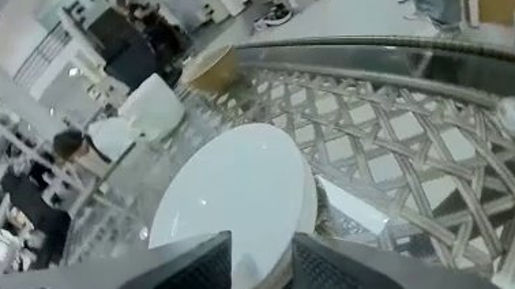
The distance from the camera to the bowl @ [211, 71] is 32.2 cm.
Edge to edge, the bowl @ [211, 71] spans 9.6 cm.
